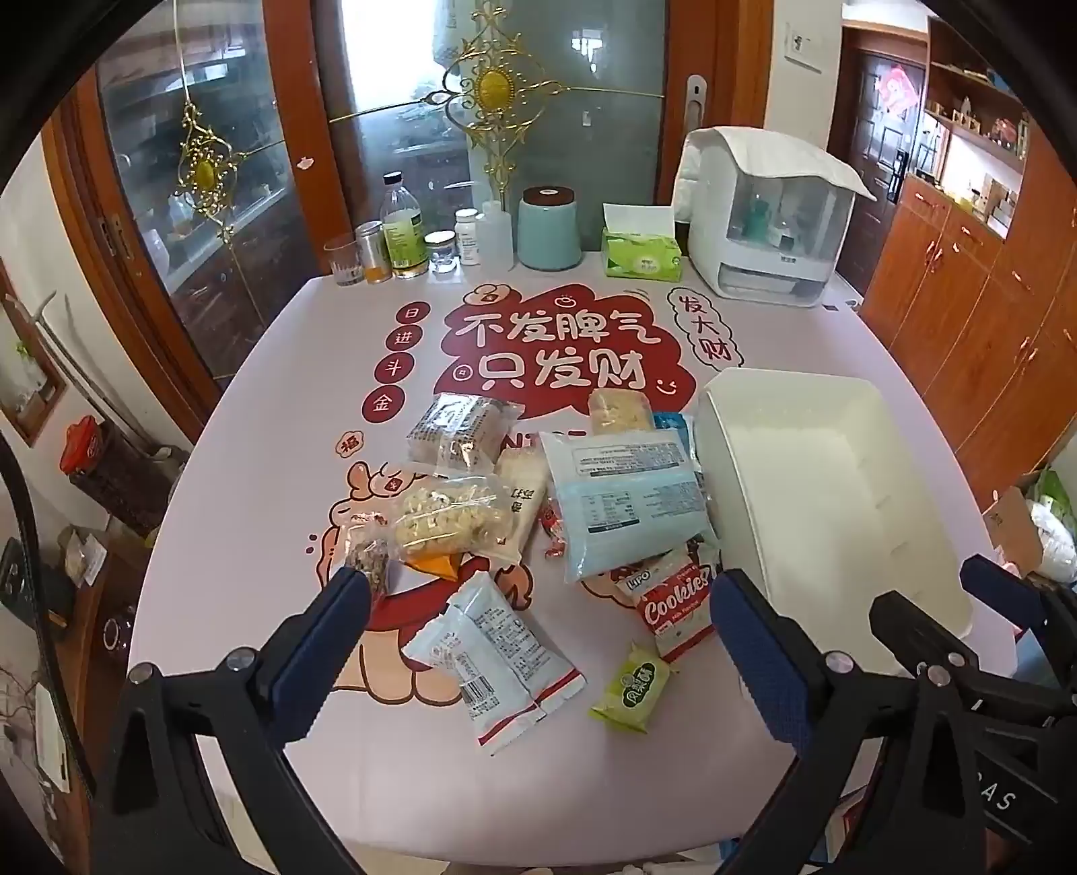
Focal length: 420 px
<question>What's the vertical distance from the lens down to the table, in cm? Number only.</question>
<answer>33.9</answer>
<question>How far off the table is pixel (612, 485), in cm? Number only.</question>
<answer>5.7</answer>
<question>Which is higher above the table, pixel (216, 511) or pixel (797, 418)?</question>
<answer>pixel (797, 418)</answer>
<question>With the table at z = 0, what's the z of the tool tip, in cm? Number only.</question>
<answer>21.5</answer>
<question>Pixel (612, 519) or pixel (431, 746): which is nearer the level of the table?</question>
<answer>pixel (431, 746)</answer>
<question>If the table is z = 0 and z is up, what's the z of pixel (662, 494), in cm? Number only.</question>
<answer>4.9</answer>
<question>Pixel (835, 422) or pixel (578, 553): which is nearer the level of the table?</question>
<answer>pixel (835, 422)</answer>
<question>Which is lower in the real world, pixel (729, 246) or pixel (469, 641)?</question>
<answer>pixel (469, 641)</answer>
